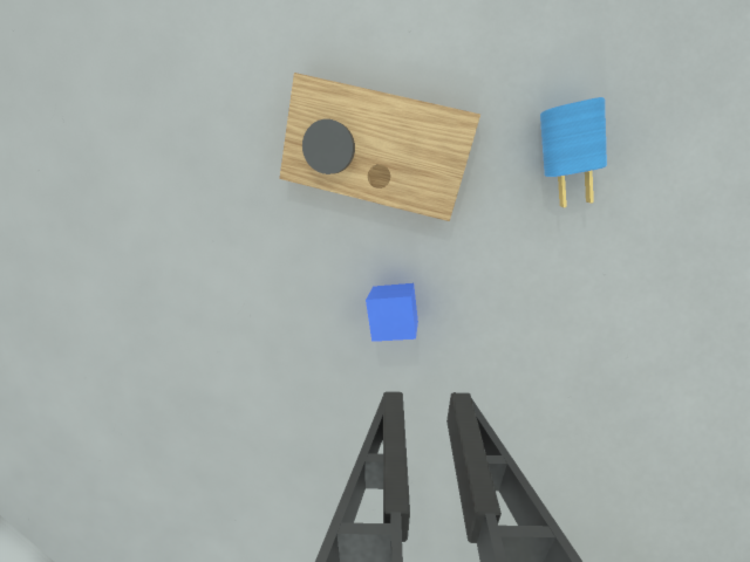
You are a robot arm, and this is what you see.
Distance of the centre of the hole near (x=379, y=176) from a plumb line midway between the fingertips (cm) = 8.2
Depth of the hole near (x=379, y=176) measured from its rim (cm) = 0.8
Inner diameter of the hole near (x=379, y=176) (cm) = 1.3
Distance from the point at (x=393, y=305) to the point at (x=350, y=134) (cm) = 9.5
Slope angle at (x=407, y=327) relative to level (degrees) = 1
